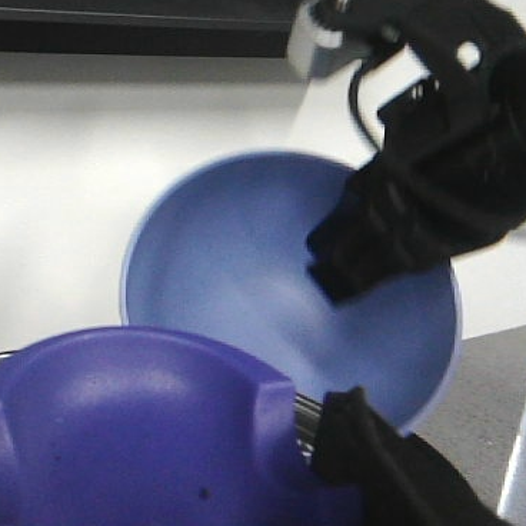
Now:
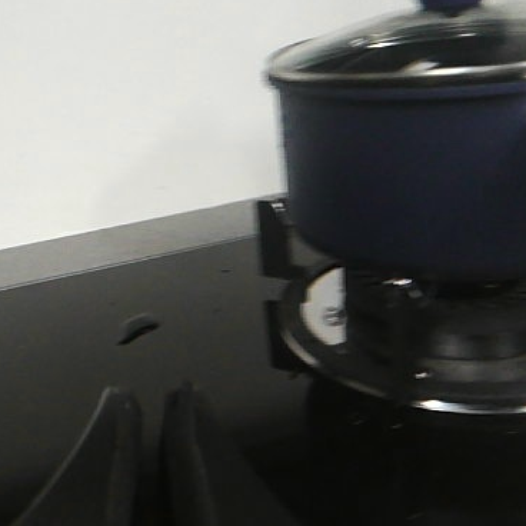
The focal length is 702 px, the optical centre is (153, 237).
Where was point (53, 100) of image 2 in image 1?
out of view
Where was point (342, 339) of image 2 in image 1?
out of view
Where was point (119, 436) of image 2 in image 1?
on the gripper
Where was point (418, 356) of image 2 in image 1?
out of view
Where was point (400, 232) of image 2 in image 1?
out of view
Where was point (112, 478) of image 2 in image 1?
on the gripper
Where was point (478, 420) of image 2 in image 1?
out of view
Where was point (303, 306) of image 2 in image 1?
out of view
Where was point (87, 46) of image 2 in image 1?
out of view
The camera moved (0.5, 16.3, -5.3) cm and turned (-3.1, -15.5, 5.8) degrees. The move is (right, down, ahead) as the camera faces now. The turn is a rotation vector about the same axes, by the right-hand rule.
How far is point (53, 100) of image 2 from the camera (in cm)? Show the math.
Same point in image 1: out of view, so can't triangulate
Estimated depth ≈ 55.6 cm
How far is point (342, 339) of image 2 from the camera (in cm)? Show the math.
Same point in image 1: out of view, so can't triangulate
Estimated depth ≈ 35.7 cm
